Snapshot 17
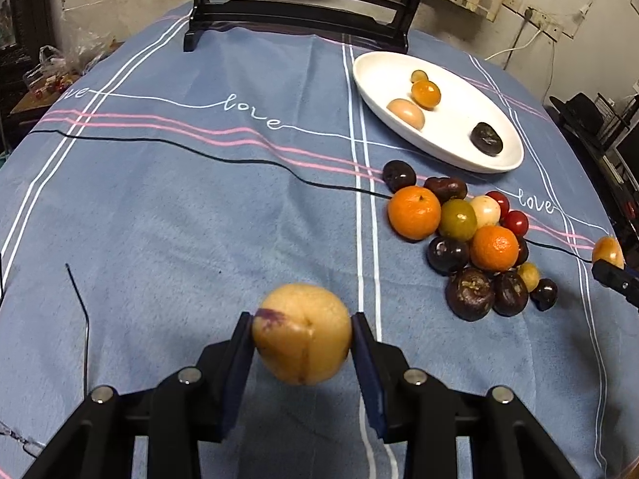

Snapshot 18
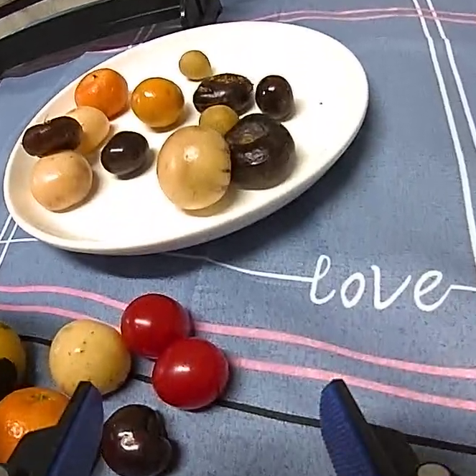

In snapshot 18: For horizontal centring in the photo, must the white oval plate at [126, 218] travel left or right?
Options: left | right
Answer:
right
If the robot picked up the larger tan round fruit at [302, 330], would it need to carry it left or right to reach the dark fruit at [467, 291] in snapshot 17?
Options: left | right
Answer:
right
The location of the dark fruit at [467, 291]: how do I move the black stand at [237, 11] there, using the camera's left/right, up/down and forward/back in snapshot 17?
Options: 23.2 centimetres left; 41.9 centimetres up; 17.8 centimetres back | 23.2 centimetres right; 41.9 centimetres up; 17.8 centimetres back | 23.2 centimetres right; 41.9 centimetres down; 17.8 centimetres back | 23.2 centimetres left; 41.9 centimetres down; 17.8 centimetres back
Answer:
23.2 centimetres right; 41.9 centimetres down; 17.8 centimetres back
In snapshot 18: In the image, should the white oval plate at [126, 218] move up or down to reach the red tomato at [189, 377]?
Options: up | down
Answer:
down
